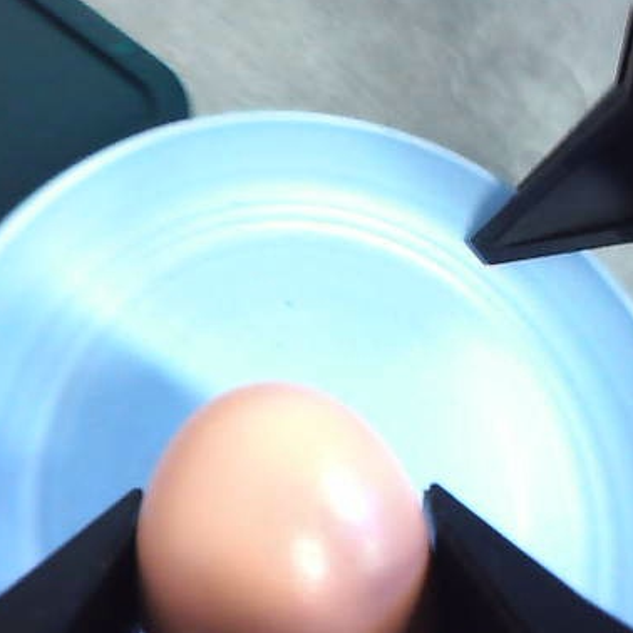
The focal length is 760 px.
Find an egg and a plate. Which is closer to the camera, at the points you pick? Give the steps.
Egg: at (285, 535), depth ≈ 9.2 cm
Plate: at (218, 253), depth ≈ 22.4 cm
Compare the depths: 9.2 < 22.4
Answer: egg
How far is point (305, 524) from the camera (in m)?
0.093
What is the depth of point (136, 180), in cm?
20.1
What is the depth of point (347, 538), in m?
0.094
